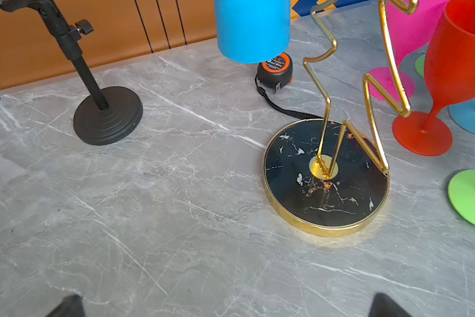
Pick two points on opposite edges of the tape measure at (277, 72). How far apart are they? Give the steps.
True size ~ 5.7 cm
Opposite edges: (258, 80), (292, 66)
Size in pixels = sqrt((292 - 258)**2 + (80 - 66)**2) = 37 px
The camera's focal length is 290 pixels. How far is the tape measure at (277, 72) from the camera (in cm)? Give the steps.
Distance from the camera = focal length * true size / size in pixels = 290 * 5.7 / 37 = 44.7 cm
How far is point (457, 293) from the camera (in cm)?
29.6
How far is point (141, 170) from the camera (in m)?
0.420
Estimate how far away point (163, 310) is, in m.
0.314
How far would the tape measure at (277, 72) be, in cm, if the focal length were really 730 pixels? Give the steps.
Distance from the camera = focal length * true size / size in pixels = 730 * 5.7 / 37 = 112.5 cm
